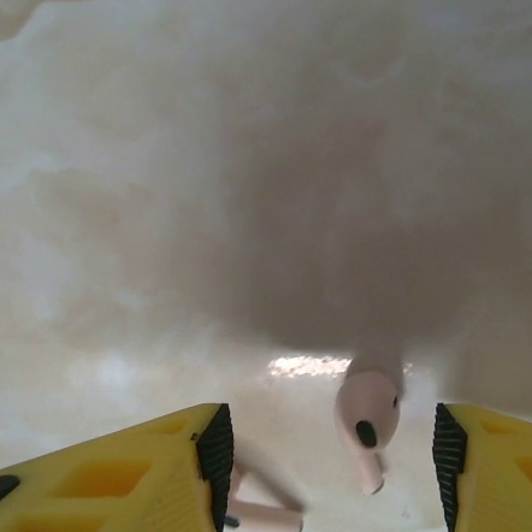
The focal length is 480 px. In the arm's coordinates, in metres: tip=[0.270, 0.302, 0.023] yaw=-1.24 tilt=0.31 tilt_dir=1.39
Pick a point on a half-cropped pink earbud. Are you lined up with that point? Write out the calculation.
Half-cropped pink earbud: at (367, 411)
Where the gripper would land: (340, 412)
Error right in the picture ≈ 0.006 m
Error up in the picture ≈ 0.002 m
Picture right, in the arm's axes = (cos(yaw), sin(yaw)) = (cos(-1.24), sin(-1.24)) = (0.325, -0.946)
Picture up, in the arm's axes = (-sin(yaw), cos(yaw)) = (0.946, 0.325)
Move = error right × picture right + error up × picture up = 0.006 × (0.325, -0.946) + 0.002 × (0.946, 0.325) = (0.004, -0.005) m
Target = tip + move = (0.270, 0.302) + (0.004, -0.005) = (0.274, 0.297) m
Length of the move = √(0.004² + (-0.005)²) = 0.006 m
Lined up (within 0.02 m)? 0.006 < 0.02, so yes
